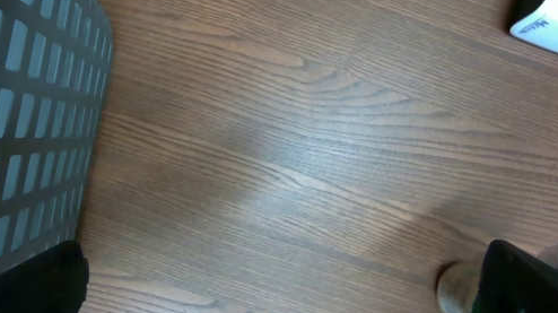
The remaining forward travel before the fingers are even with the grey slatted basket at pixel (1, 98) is 10 centimetres.
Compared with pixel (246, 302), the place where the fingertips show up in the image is higher.
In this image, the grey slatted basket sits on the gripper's left.
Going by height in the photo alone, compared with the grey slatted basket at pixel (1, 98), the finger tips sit lower.
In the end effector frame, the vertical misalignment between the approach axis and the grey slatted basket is 1 centimetre up.
